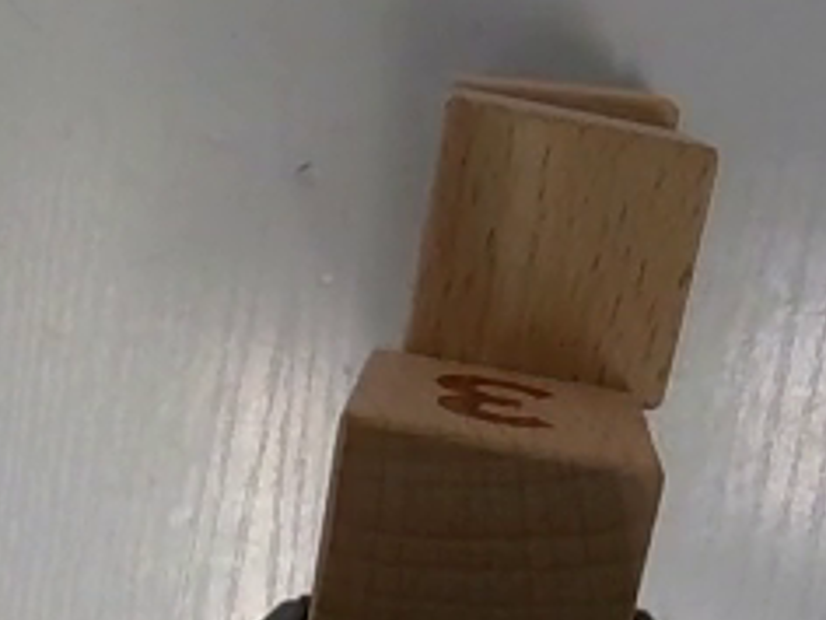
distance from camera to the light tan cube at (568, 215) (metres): 0.145
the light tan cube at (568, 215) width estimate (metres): 0.029
